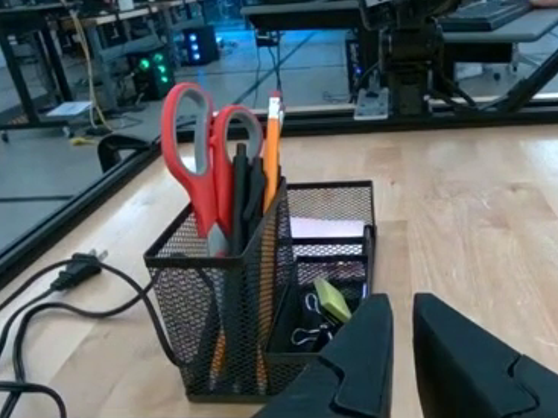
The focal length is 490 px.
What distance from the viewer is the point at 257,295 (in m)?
0.279

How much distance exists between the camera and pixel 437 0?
484 mm

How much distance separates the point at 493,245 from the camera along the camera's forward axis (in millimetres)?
401

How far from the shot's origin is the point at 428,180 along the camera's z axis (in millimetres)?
540

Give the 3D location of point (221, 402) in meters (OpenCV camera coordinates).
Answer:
(-0.033, 0.114, 0.294)

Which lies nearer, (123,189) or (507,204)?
(507,204)

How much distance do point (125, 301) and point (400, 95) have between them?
1.575 feet

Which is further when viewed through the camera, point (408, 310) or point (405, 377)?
point (408, 310)

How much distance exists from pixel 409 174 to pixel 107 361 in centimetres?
37.2

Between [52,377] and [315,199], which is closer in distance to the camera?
[52,377]

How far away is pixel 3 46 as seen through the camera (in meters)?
3.801

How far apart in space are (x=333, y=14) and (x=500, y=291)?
3.351 ft

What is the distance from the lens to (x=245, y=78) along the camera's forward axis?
14.721 ft

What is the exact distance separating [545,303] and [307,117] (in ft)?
1.714

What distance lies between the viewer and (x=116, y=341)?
357 mm

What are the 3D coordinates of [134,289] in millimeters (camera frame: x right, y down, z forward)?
(-111, 64, 404)

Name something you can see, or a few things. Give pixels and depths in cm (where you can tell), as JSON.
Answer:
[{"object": "black wire-mesh metal organizer", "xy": [227, 327]}, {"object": "red-handled scissors", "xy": [213, 180], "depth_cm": 30.1}]

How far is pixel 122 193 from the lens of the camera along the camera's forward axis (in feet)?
2.014
